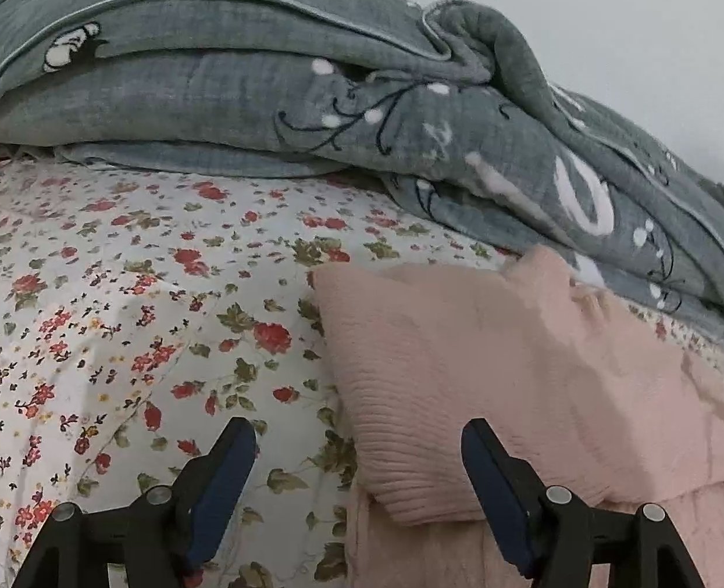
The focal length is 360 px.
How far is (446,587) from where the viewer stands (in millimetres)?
90

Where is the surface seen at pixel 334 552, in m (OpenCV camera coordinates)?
(-0.010, 0.090, 0.102)

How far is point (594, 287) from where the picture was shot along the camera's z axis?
314 mm

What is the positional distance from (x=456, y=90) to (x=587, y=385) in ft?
0.846

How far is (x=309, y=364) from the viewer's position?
169 mm

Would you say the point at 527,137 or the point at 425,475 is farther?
the point at 527,137

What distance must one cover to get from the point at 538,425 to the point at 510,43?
34.9 cm

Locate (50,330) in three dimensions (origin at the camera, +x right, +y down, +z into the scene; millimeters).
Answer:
(-166, 14, 136)

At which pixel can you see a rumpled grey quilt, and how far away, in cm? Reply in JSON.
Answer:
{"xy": [305, 90], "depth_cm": 26.1}

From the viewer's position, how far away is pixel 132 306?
0.162m

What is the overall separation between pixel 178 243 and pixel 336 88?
180 mm

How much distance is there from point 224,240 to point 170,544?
21.3 centimetres

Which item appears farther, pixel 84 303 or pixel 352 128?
pixel 352 128

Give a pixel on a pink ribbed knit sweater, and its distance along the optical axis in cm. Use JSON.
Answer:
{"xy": [526, 380], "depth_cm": 15.4}

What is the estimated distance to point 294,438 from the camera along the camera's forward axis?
134 millimetres

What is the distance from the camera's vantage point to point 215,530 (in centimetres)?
6.5

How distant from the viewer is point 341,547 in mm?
104

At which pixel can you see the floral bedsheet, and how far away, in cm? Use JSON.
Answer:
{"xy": [72, 334], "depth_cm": 13.9}

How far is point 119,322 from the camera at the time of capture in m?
0.152

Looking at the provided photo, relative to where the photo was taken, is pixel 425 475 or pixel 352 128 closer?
pixel 425 475
